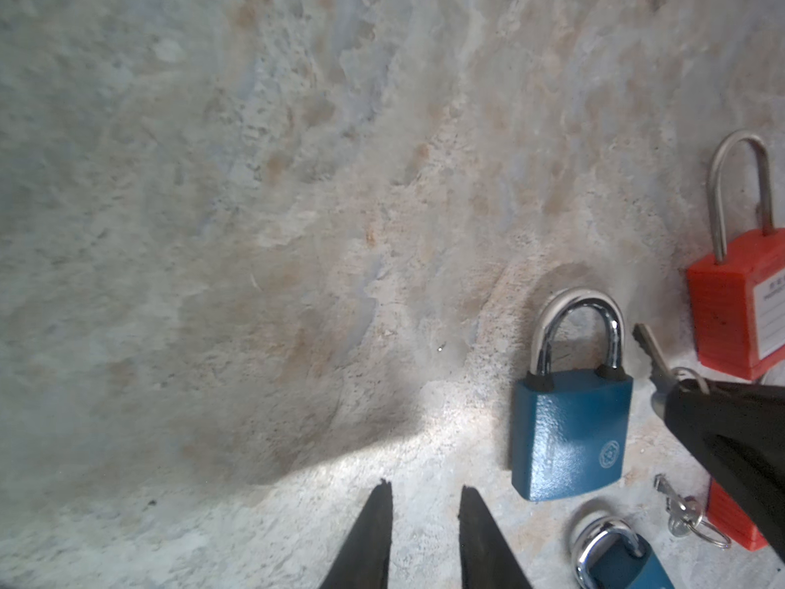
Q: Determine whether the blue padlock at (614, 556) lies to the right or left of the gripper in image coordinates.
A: right
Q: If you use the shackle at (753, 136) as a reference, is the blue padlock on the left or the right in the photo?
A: left
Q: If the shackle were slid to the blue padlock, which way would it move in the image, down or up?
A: down
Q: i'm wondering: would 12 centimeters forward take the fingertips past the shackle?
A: Yes
